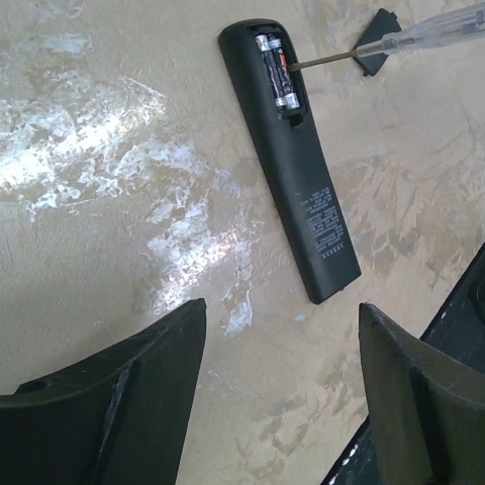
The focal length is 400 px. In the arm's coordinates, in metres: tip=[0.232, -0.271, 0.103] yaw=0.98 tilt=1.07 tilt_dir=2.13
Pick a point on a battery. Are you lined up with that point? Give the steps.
Battery: pixel (261, 39)
Spot straight below the gripper: (187, 299)
Gap right in the picture ≈ 0.031 m
Gap up in the picture ≈ 0.153 m
Picture right, in the arm's axes = (cos(yaw), sin(yaw)) = (cos(0.98), sin(0.98)) = (0.557, 0.830)
Picture up, in the arm's axes = (-sin(yaw), cos(yaw)) = (-0.830, 0.557)
Move = gap right · picture right + gap up · picture up = 0.031 · (0.557, 0.830) + 0.153 · (-0.830, 0.557) = (-0.110, 0.111) m
Goal = tip + move = (0.232, -0.271) + (-0.110, 0.111) = (0.122, -0.160) m
Length of the move = √((-0.110)² + 0.111²) = 0.156 m
Lined up (within 0.02 m)? 0.156 ≥ 0.02, so no
